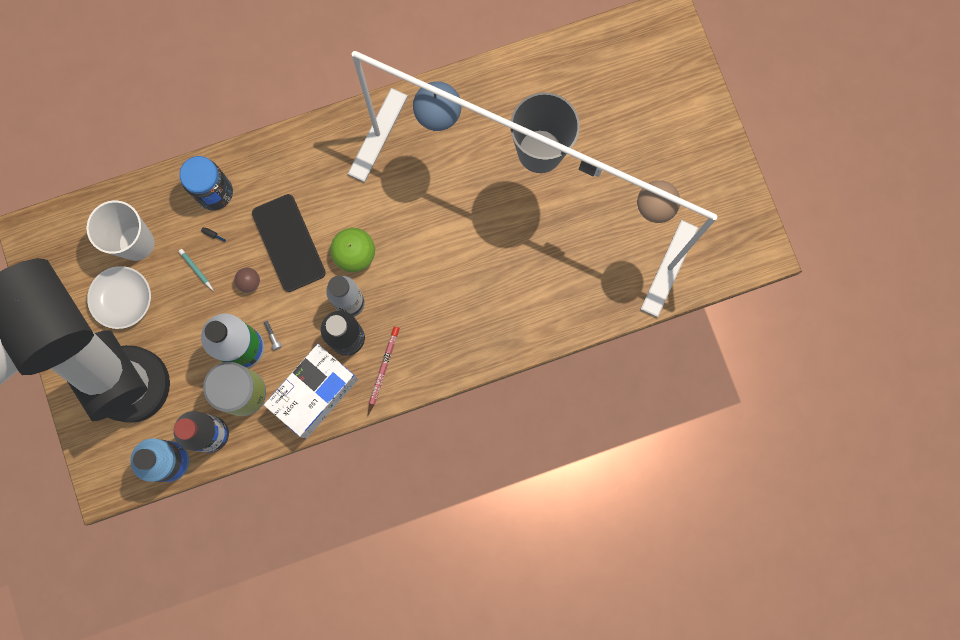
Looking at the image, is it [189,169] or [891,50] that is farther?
[891,50]

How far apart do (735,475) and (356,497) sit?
2.940 ft

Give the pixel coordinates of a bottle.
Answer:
[201, 432]

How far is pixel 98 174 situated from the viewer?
2.762 m

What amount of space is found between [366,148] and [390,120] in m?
0.061

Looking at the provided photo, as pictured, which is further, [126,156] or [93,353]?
[126,156]

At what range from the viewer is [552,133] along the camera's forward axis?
5.203 ft

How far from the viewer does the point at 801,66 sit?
2805 mm

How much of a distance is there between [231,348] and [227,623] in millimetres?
1200

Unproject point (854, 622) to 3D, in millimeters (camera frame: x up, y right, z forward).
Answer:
(-701, 868, 2604)

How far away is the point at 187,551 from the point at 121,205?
1175 millimetres

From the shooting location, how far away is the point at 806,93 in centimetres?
279.5

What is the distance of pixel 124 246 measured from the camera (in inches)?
70.71

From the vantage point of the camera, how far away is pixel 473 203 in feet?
5.943

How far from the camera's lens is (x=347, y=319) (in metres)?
1.668

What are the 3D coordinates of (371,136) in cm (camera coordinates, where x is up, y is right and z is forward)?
(29.7, -17.5, 181.5)

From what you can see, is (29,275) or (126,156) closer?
(29,275)

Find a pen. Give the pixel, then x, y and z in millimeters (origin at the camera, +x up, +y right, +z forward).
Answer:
(195, 268), at (82, -452, 1787)

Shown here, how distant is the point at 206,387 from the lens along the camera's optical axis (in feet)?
5.435
